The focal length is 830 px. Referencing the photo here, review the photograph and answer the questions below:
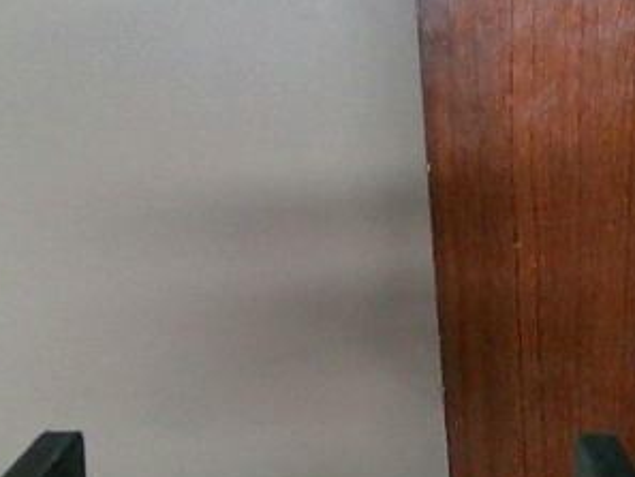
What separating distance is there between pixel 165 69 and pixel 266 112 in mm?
74

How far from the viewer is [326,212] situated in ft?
1.91

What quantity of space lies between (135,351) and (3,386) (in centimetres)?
10.4

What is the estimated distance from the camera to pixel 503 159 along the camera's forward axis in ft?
1.16

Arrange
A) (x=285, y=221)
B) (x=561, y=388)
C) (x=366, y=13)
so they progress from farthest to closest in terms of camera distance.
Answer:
(x=285, y=221)
(x=366, y=13)
(x=561, y=388)

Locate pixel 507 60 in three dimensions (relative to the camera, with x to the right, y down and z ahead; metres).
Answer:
(0.080, -0.075, 0.340)

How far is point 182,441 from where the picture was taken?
25.36 inches

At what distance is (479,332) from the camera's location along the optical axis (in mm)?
377

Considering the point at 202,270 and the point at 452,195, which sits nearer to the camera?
the point at 452,195

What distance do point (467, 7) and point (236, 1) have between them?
9.83 inches

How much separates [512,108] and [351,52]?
0.733 feet

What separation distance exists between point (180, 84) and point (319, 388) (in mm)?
240

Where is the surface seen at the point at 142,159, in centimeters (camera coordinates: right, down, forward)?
(-12.1, -5.6, 58.4)

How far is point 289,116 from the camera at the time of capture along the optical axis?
56.6 centimetres

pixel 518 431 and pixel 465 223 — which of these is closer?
pixel 465 223

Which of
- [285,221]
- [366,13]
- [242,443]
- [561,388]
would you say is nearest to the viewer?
[561,388]

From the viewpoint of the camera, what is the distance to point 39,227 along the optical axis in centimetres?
60.6

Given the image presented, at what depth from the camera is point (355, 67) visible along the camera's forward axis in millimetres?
552

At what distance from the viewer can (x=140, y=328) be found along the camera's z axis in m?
0.62

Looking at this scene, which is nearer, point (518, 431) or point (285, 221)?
point (518, 431)

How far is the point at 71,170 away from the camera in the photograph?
59.2cm

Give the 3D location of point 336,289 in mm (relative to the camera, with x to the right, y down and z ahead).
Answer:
(15, 35, 599)

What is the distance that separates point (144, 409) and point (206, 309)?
3.65 inches
